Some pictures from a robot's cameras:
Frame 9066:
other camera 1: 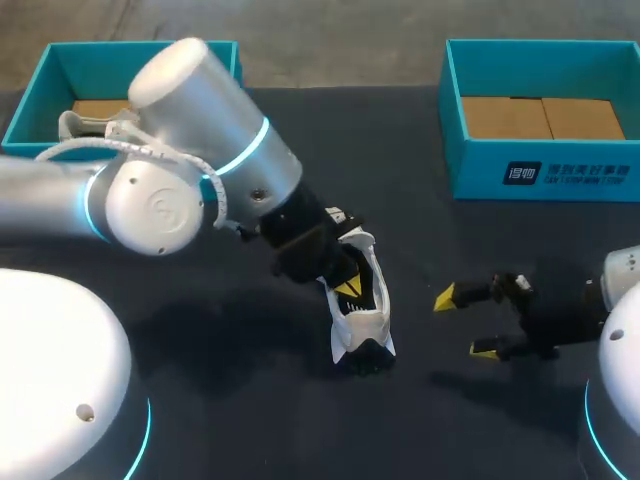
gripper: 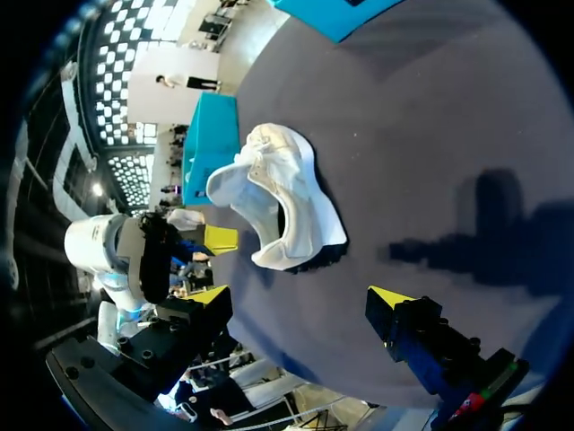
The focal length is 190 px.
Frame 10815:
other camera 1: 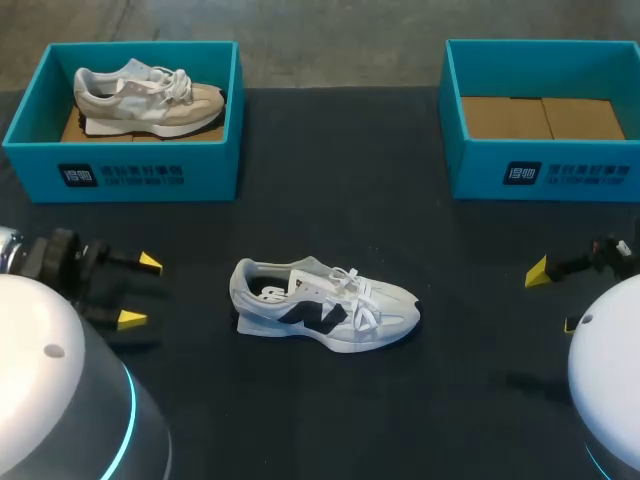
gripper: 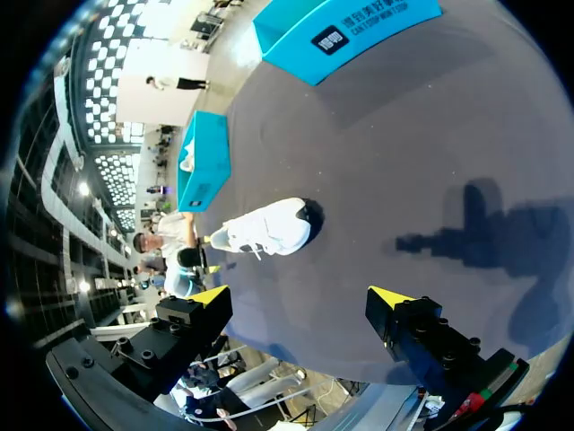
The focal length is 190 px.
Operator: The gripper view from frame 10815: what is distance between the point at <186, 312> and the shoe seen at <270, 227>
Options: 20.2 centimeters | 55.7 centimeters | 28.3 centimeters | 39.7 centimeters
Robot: 28.3 centimeters
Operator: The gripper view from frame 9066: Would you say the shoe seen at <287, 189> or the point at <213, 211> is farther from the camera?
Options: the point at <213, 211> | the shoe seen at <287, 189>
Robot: the point at <213, 211>
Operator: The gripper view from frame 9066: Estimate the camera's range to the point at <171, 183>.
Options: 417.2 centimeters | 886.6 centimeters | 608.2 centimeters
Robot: 608.2 centimeters
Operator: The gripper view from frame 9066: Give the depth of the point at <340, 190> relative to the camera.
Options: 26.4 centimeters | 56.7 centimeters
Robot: 26.4 centimeters
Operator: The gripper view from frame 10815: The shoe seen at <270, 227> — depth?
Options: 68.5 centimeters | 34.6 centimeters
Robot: 34.6 centimeters
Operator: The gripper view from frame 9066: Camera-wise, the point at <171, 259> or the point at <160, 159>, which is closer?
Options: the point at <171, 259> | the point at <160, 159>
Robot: the point at <171, 259>
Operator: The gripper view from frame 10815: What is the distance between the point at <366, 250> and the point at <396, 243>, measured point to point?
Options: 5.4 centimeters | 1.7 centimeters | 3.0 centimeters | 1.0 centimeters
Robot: 5.4 centimeters
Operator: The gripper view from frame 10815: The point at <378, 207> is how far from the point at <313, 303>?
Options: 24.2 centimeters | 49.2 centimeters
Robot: 24.2 centimeters
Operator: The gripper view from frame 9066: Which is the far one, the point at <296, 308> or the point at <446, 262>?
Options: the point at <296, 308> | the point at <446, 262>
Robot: the point at <296, 308>
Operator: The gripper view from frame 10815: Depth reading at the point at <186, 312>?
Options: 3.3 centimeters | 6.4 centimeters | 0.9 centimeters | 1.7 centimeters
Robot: 6.4 centimeters
